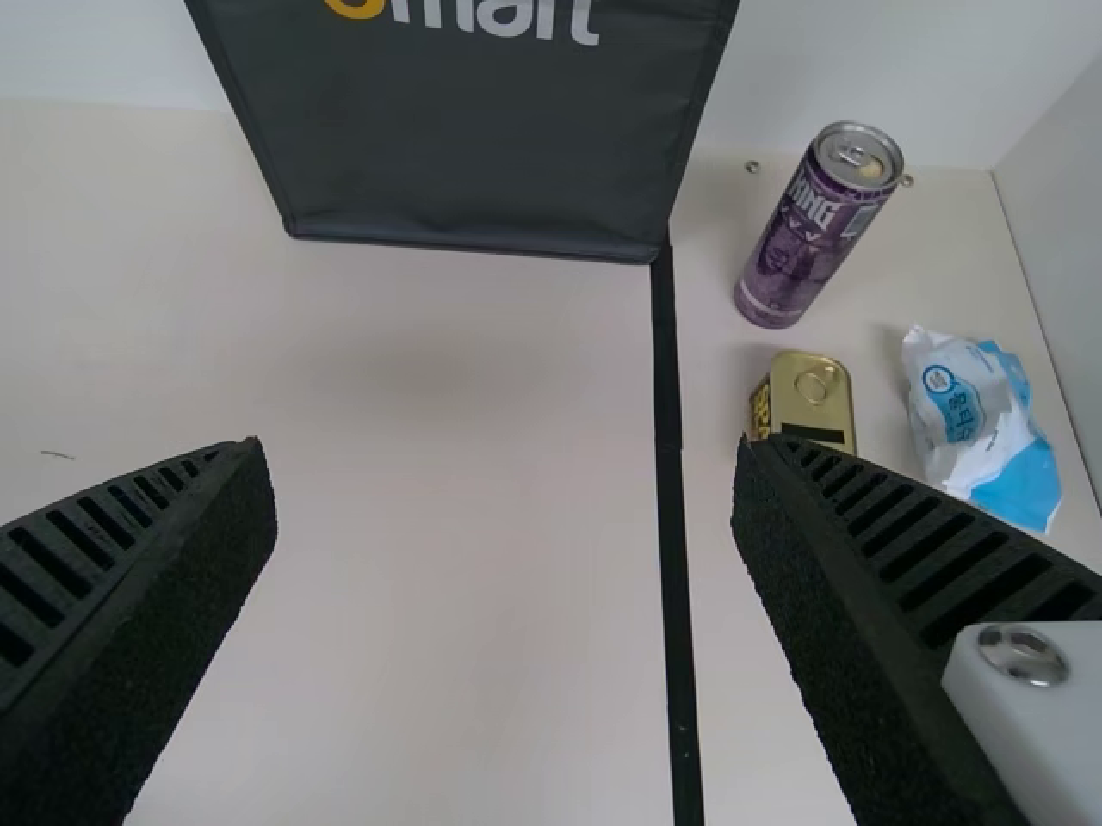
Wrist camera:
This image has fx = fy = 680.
the purple can at x=818, y=224 major axis length (cm) = 15.5
gripper opening for the purple can at x=818, y=224 (cm) = 5.6
the blue-white packet at x=982, y=424 camera depth (cm) = 43.4
